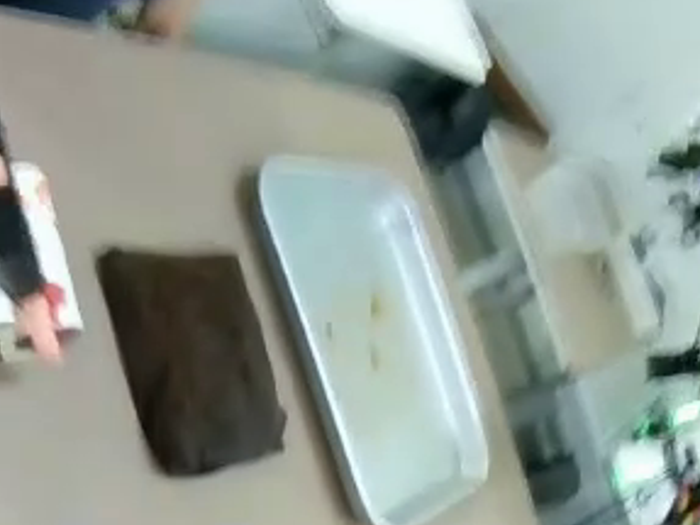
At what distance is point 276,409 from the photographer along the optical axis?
0.708m

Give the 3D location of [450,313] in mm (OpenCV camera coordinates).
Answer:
(119, 59, 1049)

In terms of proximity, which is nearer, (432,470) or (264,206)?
(264,206)

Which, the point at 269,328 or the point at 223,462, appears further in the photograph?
the point at 269,328

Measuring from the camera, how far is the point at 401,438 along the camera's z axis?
0.881 meters

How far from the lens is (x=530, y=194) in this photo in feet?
7.025

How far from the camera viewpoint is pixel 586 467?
196.4 cm

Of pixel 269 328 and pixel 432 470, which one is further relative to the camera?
pixel 432 470

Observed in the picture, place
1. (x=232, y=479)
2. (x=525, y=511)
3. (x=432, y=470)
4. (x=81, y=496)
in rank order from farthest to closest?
(x=525, y=511) → (x=432, y=470) → (x=232, y=479) → (x=81, y=496)

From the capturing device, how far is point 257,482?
67.3 centimetres

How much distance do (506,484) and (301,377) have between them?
1.324ft

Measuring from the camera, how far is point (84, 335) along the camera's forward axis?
57.5 centimetres

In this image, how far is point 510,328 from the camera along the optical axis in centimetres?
324.6

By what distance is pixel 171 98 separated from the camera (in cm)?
76.4

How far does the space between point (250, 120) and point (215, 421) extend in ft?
1.116

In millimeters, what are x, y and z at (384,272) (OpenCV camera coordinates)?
(38, 10, 981)

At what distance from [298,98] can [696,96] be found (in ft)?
9.851

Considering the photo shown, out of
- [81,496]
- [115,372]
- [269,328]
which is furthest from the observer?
[269,328]

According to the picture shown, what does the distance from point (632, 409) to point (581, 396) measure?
1.403ft

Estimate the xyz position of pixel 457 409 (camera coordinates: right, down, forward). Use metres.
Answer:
(0.123, 0.163, 0.988)

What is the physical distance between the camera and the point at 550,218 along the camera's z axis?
84.53 inches

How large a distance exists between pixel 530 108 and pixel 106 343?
3400 mm

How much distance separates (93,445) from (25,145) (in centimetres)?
21.8
